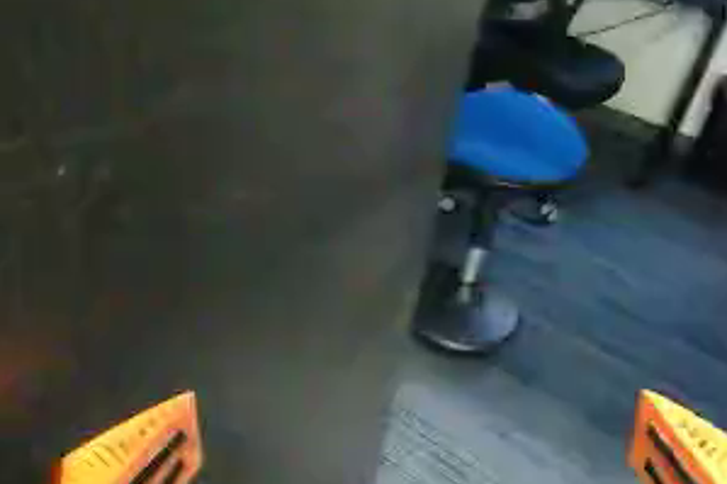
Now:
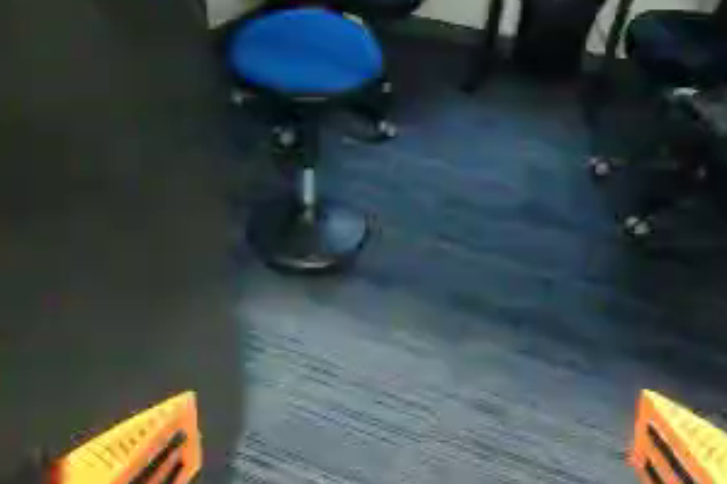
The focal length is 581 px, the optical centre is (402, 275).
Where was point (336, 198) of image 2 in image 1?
[494, 280]
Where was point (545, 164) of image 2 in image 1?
[718, 284]
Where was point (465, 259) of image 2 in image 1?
[619, 373]
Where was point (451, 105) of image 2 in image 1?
[617, 199]
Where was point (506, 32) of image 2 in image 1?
[688, 134]
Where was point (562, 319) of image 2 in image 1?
hidden
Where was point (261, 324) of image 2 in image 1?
[395, 398]
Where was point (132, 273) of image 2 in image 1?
[340, 369]
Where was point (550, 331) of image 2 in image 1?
hidden
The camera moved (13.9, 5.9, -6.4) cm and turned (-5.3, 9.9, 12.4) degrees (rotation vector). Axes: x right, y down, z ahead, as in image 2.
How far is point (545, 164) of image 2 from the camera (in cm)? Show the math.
Same point in image 1: (718, 284)
Lens distortion: small
Corrected for the turn = (718, 284) rotated by (5.3, -9.9, -12.4) degrees = (590, 178)
Parallax in x = 590 − 545 = 45 px
Pixels from centre = 590 − 402 = 188 px
Depth = (focal length × move right − pixels from centre × move ahead) ÷ parallax = (581 × 13.9 − 188 × (-6.4)) ÷ 45 = (8075.9 − (-1203.2)) ÷ 45 = 9279.1 ÷ 45 = 206.2 cm
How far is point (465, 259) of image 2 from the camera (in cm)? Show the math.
Same point in image 1: (619, 373)
Lens distortion: small
Corrected for the turn = (619, 373) rotated by (5.3, -9.9, -12.4) degrees = (519, 280)
Parallax in x = 519 − 465 = 54 px
Pixels from centre = 519 − 402 = 117 px
Depth = (focal length × move right − pixels from centre × move ahead) ÷ parallax = (581 × 13.9 − 117 × (-6.4)) ÷ 54 = (8075.9 − (-748.8)) ÷ 54 = 8824.7 ÷ 54 = 163.4 cm
